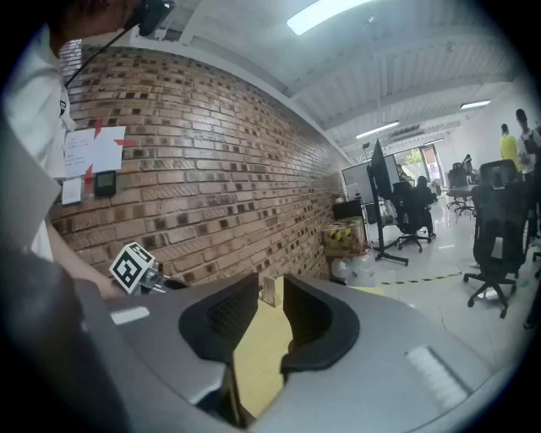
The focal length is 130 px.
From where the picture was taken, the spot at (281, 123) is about 120.7 centimeters away.
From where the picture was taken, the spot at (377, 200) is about 157.8 centimeters away.
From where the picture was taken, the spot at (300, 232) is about 108.7 centimeters away.
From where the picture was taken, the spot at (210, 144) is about 61.6 centimeters away.
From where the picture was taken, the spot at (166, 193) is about 44.2 centimeters away.
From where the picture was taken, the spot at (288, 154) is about 117.4 centimeters away.
